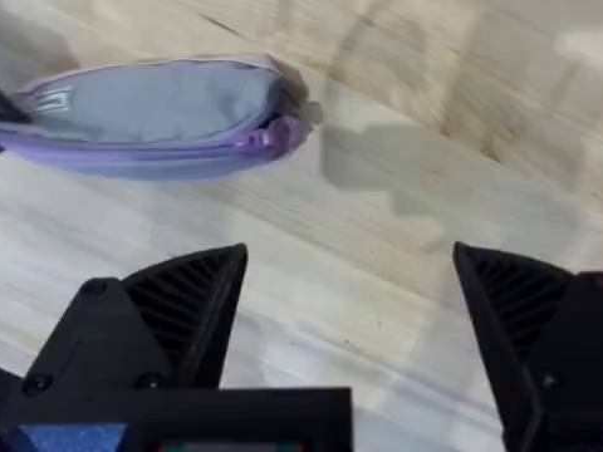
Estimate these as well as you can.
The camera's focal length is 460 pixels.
Q1. Depth to the surface at (116,80), please. No need to be exact.
A1. 34 cm

Q2. How far is the bag near (145,106) from where the picture was taken? No need to be exact.
A2. 32 cm

Q3. Check whether the distance from the camera to the surface at (295,322) is below 20 cm.
A3. Nope

Q4. farther from camera: the surface at (269,303) or the surface at (245,88)?
A4. The surface at (269,303)

